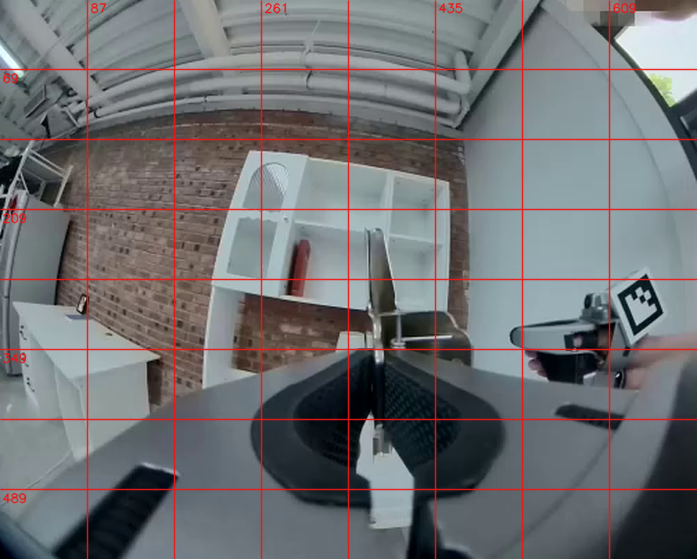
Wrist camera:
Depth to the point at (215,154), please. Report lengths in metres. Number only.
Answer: 1.177
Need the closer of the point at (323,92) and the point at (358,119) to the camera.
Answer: point at (323,92)
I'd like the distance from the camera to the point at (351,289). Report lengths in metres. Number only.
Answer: 1.078
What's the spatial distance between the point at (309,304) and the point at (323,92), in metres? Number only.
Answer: 1.323
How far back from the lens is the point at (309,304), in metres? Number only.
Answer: 1.129
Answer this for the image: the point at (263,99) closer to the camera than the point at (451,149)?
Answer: Yes.
